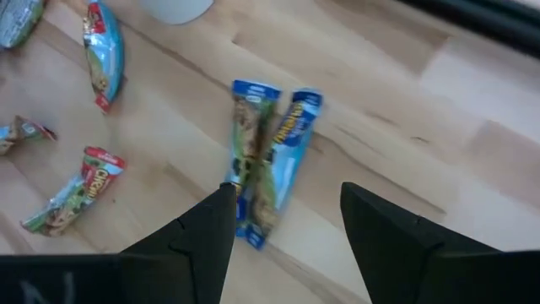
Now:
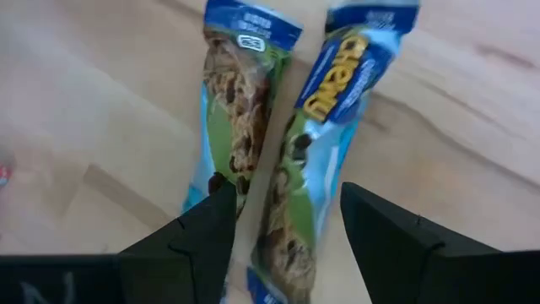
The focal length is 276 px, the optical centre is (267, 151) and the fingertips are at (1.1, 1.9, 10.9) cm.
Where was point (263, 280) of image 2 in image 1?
[251, 225]
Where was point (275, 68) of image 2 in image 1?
[265, 109]
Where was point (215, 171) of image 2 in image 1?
[235, 157]
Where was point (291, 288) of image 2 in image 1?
[261, 222]
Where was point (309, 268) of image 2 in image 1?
[273, 213]
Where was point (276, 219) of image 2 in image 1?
[257, 188]
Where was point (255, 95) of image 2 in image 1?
[254, 121]
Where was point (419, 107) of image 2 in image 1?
[338, 141]
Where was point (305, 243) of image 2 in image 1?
[270, 200]
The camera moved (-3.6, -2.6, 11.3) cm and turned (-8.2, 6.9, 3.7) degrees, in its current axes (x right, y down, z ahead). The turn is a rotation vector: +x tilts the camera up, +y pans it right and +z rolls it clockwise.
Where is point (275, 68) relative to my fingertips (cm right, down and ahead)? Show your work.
Match in image 1: (265, 109)
Lens distortion: small
Without the rotation = (265, 109) rotated by (8.2, -6.9, -3.7) degrees = (227, 68)
Parallax in x = 227 - 275 = -48 px
Pixels from centre = 227 - 267 = -40 px
Depth = (focal length × move right - pixels from centre × move ahead) / parallax = (276 × (-3.6) - (-40) × 11.3) / (-48) = (-993.6 - (-452)) / (-48) = -541.6 / (-48) = 11.3 cm
Right of the camera = (x - centre x) × depth / focal length = (275 - 267) × 11.3 / 276 = 0.3 cm
Down from the camera = (y - centre y) × depth / focal length = (68 - 151) × 11.3 / 276 = -3.4 cm
Offset = (right, down, depth) - fingertips = (0.3, -3.4, 11.3) - (1.1, 1.9, 10.9) = (-0.8, -5.3, 0.4) cm
Would closing now pinch that exact spot? no
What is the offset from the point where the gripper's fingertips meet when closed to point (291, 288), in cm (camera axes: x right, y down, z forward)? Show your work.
Match in image 1: (261, 222)
Lens distortion: small
Without the rotation = (261, 222) rotated by (8.2, -6.9, -3.7) degrees = (231, 183)
Parallax in y = 183 - 288 = -105 px
Pixels from centre = 183 - 151 = 32 px
Depth = (focal length × move down - pixels from centre × move ahead) / parallax = (276 × (-2.6) - 32 × 11.3) / (-105) = (-717.6 - 361.6) / (-105) = -1079.2 / (-105) = 10.3 cm
Right of the camera = (x - centre x) × depth / focal length = (291 - 267) × 10.3 / 276 = 0.9 cm
Down from the camera = (y - centre y) × depth / focal length = (288 - 151) × 10.3 / 276 = 5.1 cm
Offset = (right, down, depth) - fingertips = (0.9, 5.1, 10.3) - (1.1, 1.9, 10.9) = (-0.2, 3.2, -0.6) cm
Would closing now pinch that exact spot? no
